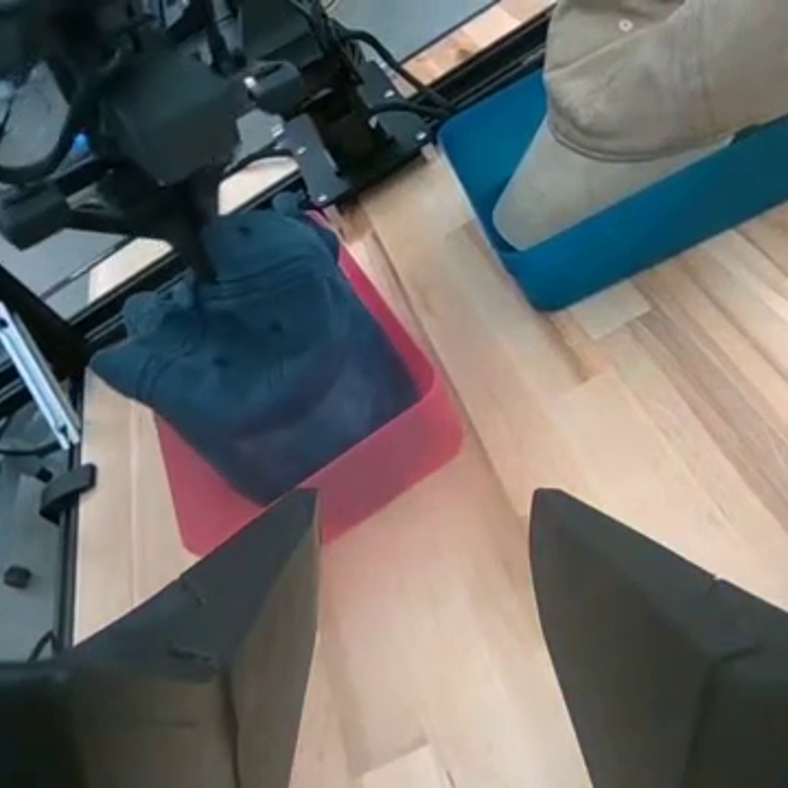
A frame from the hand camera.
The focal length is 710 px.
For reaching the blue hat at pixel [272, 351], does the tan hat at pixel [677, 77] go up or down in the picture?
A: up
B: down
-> B: down
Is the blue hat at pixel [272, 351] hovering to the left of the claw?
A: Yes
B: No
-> A: Yes
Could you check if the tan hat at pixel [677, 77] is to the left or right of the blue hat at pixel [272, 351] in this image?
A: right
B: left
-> A: right
